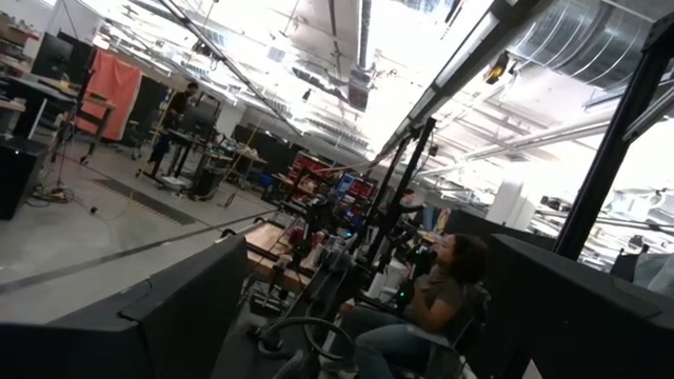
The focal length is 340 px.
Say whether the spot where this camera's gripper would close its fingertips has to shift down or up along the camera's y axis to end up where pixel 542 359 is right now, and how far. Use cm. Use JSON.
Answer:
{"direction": "down", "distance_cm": 2.2}

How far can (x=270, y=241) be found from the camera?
2184 millimetres

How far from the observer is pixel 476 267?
200.1 cm

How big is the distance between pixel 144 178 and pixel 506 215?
5.630 metres

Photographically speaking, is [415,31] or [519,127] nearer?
[415,31]

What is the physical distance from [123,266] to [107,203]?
1513mm

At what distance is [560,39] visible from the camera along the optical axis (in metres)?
2.097

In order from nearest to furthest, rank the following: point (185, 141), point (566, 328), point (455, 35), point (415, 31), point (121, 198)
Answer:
point (566, 328) → point (455, 35) → point (415, 31) → point (121, 198) → point (185, 141)

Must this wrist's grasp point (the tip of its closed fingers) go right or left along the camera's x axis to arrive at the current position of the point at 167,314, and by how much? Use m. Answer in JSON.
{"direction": "left", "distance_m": 0.043}

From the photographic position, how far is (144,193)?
4.880 m

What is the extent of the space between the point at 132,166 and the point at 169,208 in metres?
1.831

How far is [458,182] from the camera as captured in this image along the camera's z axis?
5606mm

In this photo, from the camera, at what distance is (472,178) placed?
5.556 m

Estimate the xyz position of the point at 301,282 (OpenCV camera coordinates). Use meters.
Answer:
(-0.191, 0.458, 1.734)

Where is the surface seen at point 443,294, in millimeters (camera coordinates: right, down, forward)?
(618, 602, 2011)

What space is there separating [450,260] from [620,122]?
1492 millimetres

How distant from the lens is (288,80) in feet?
19.116

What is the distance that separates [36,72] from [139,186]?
6.129ft

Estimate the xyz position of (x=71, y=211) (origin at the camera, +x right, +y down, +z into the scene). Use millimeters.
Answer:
(-2710, 189, 3412)

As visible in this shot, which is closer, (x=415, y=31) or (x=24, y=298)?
(x=24, y=298)

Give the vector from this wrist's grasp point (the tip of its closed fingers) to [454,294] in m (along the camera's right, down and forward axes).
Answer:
(0.673, 0.585, 1.909)

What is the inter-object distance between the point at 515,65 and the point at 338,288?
3566 millimetres

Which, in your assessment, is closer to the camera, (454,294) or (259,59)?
(454,294)

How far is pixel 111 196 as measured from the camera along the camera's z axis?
4233 millimetres

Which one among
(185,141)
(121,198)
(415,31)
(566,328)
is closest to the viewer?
(566,328)

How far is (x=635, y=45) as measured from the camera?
2.012m

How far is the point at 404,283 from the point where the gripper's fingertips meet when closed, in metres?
2.074
